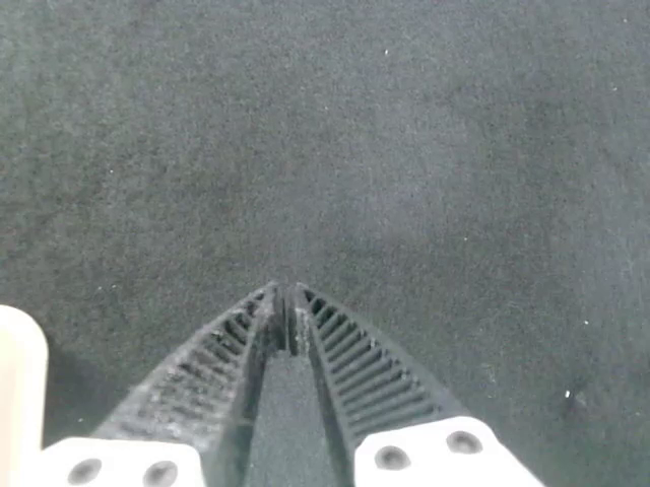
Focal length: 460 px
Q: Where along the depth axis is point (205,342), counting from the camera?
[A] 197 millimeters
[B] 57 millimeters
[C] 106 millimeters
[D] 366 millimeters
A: C
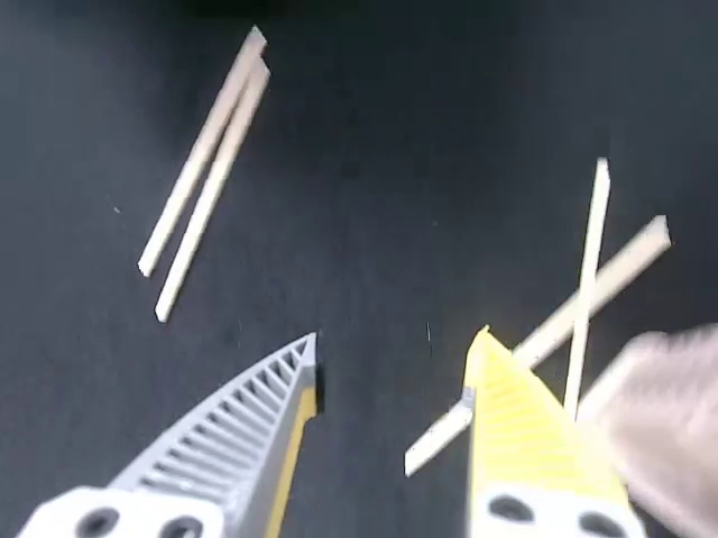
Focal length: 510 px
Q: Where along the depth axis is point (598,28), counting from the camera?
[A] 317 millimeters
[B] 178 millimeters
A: A
